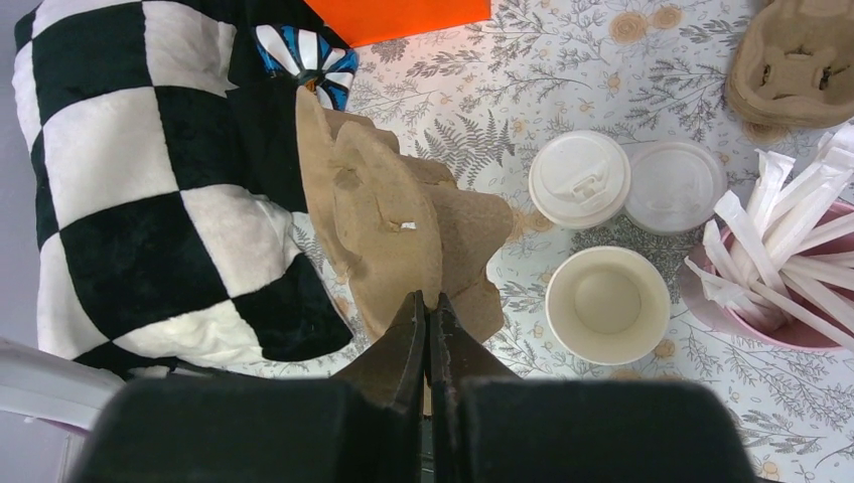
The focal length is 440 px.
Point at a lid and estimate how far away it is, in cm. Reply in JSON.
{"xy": [579, 176], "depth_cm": 38.7}
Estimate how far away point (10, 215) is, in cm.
69.6
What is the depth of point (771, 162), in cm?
25.2
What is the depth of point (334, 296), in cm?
60.2
